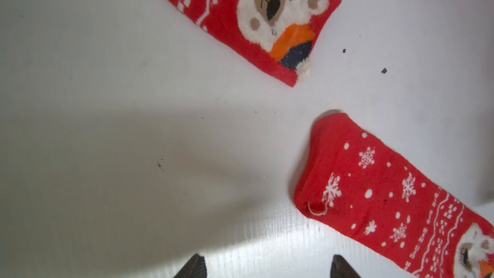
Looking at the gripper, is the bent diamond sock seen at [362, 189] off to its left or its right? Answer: Right.
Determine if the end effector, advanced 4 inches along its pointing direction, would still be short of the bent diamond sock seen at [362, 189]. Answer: No.
